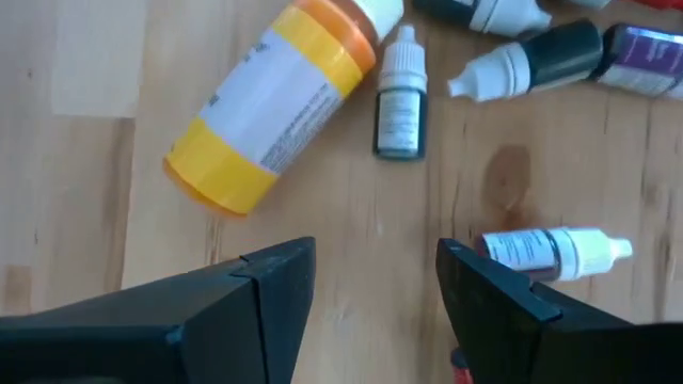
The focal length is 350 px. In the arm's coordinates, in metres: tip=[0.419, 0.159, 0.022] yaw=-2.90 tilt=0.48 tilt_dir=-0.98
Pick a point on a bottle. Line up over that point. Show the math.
Bottle: pixel (288, 85)
Going straight down, the gripper lands at: (386, 247)
Offset right in the image ≈ -0.027 m
Offset up in the image ≈ 0.052 m
Image right, in the arm's axes = (cos(yaw), sin(yaw)) = (cos(-2.90), sin(-2.90)) = (-0.971, -0.239)
Image up, in the arm's axes = (-sin(yaw), cos(yaw)) = (0.239, -0.971)
Move = offset right · image right + offset up · image up = -0.027 · (-0.971, -0.239) + 0.052 · (0.239, -0.971) = (0.039, -0.044) m
Target = tip + move = (0.419, 0.159) + (0.039, -0.044) = (0.458, 0.115) m
Length of the move = √(0.039² + (-0.044)²) = 0.059 m
Lined up before moving (within 0.02 m)? 0.059 ≥ 0.02, so no
